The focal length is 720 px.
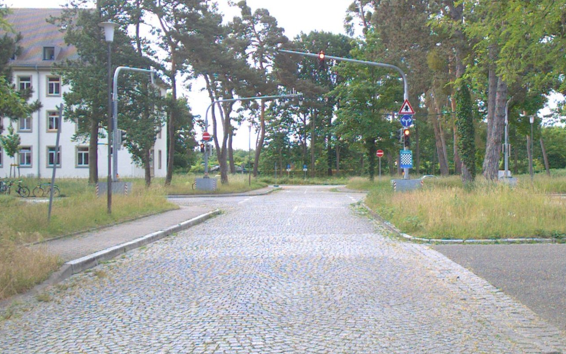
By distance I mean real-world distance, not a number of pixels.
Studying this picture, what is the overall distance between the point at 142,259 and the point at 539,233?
8.89 meters

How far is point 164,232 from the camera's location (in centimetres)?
1846

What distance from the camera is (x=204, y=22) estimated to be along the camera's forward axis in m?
57.3

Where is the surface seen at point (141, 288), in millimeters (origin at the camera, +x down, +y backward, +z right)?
(1430, -9890, -1898)

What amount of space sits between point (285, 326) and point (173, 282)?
3.52 m

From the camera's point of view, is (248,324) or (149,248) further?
(149,248)

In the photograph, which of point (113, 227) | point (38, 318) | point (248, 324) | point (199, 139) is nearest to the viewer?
point (248, 324)

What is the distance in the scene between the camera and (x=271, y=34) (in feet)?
255

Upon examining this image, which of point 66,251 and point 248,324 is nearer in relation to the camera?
point 248,324

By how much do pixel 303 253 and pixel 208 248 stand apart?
248 centimetres

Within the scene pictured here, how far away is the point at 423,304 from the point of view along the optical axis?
27.7 feet

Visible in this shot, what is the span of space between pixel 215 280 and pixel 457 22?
473 centimetres

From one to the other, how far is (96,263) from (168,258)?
4.05 ft

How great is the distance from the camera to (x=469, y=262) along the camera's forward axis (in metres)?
12.3

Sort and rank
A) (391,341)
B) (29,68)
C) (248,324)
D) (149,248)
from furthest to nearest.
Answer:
(29,68), (149,248), (248,324), (391,341)

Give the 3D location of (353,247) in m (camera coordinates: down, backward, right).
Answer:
(1.36, -14.49, 1.43)

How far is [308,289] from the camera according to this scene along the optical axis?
9393mm

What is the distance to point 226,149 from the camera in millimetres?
72200

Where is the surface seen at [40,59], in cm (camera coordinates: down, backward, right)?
(-1181, -7796, -2542)

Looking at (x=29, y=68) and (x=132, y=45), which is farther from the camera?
(x=29, y=68)

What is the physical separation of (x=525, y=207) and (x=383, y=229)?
4735 millimetres

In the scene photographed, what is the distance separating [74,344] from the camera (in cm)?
689

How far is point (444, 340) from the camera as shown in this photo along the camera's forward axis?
21.7 feet
